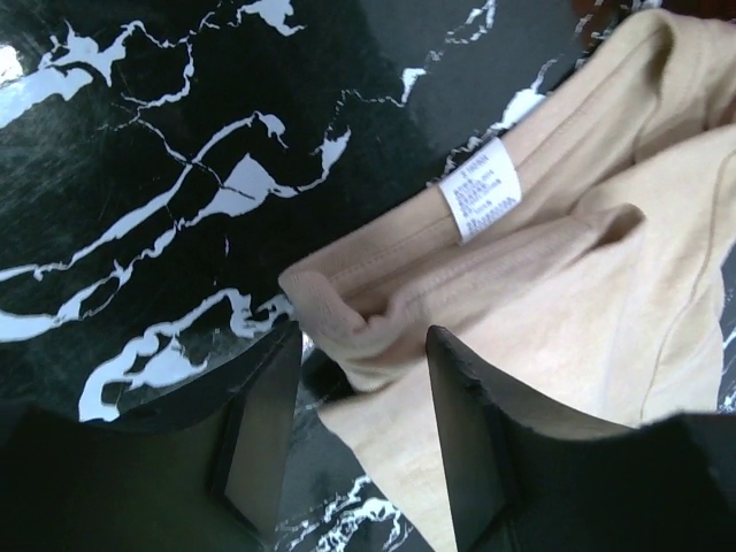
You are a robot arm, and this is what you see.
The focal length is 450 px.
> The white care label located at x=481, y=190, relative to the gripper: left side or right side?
My answer: right.
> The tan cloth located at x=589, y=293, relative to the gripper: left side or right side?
My answer: right.
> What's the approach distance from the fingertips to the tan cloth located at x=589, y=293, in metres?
The tan cloth located at x=589, y=293: 0.037 metres.
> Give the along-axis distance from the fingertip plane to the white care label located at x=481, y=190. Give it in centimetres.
Something like 4.7 centimetres.
